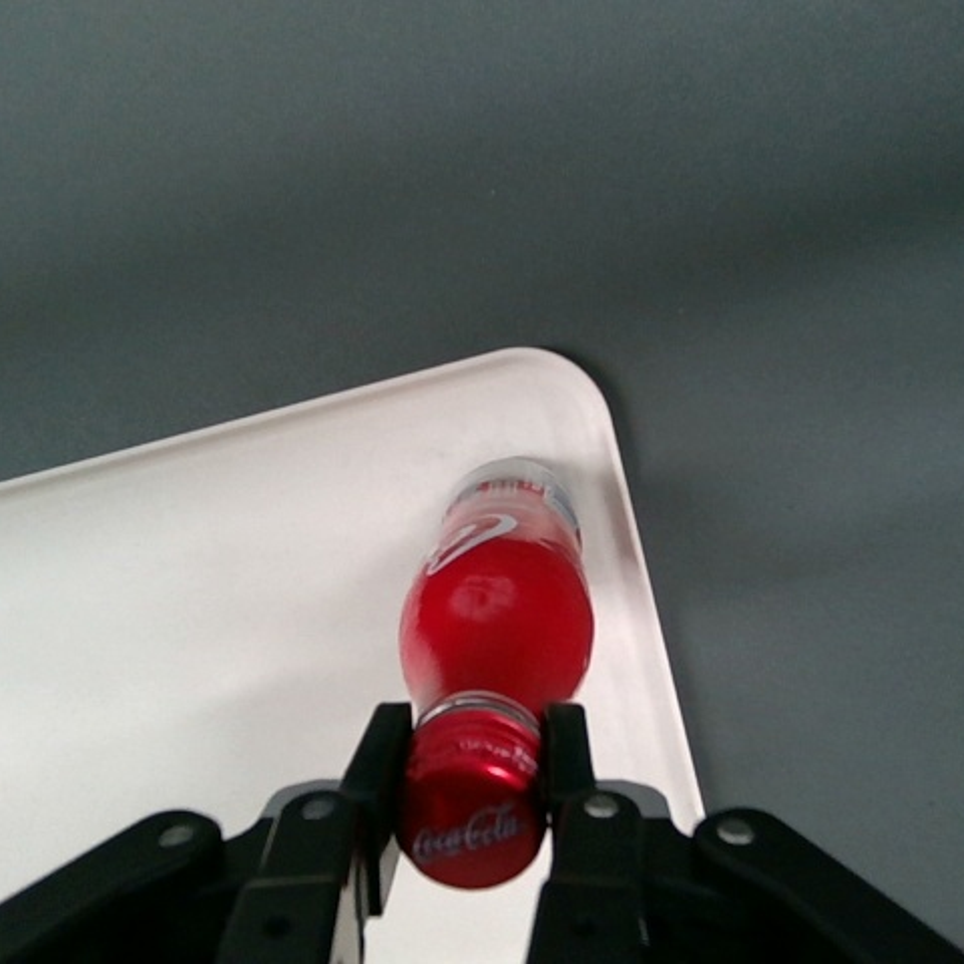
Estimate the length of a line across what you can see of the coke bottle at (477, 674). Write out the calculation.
Actual span ≈ 4.2 cm
Opposite edges: (404, 674), (583, 674)
Span in the image = 583 - 404 = 179 px
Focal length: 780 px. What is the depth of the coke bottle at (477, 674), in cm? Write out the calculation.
Distance = focal length * actual span / span in the image = 780 * 4.2 / 179 = 18.3 cm
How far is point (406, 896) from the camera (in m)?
0.332
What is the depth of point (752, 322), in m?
0.297
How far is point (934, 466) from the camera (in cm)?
30.1
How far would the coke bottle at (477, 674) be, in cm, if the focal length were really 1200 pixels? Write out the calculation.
Distance = focal length * actual span / span in the image = 1200 * 4.2 / 179 = 28.2 cm
